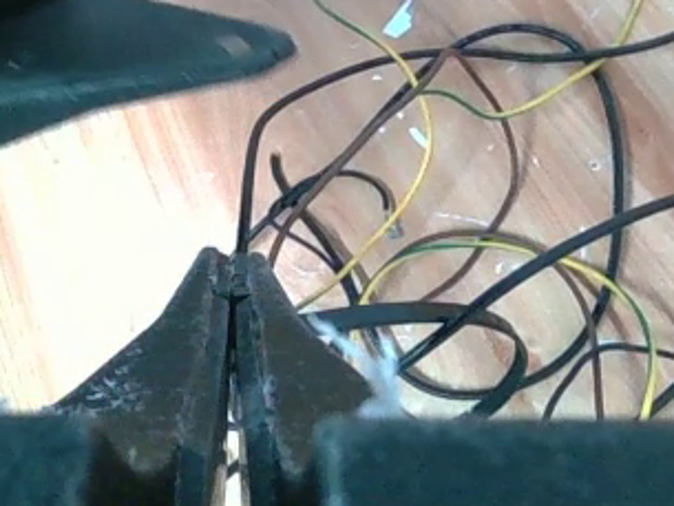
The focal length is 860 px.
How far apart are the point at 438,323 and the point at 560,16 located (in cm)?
10.1

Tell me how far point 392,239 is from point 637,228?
0.072 metres

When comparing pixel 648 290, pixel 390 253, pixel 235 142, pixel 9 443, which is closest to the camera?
pixel 9 443

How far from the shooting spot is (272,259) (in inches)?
11.56

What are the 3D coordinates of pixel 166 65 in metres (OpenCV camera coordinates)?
(-0.035, -0.039, 0.173)

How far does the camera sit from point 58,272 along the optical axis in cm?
33.2

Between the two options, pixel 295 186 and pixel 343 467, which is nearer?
pixel 343 467

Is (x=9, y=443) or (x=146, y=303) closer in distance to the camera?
(x=9, y=443)

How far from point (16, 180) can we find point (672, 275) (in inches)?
9.86

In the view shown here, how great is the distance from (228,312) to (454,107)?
0.179 metres

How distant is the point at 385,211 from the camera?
281 millimetres

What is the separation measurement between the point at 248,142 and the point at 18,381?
0.431ft

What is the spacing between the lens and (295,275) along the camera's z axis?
11.44 inches

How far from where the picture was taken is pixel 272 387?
8.9 cm

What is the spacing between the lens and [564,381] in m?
0.252

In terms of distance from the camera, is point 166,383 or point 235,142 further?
point 235,142

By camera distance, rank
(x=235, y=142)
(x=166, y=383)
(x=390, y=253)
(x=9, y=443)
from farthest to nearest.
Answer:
(x=235, y=142)
(x=390, y=253)
(x=166, y=383)
(x=9, y=443)

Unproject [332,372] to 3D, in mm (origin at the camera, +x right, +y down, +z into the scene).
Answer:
(-1, 12, 94)

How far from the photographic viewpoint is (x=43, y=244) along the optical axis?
1.108ft

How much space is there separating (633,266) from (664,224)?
1.4 cm

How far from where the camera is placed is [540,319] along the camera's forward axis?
10.12 inches

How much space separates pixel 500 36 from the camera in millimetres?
274

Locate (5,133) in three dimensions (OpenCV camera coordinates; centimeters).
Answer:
(-7.2, -2.6, 17.8)
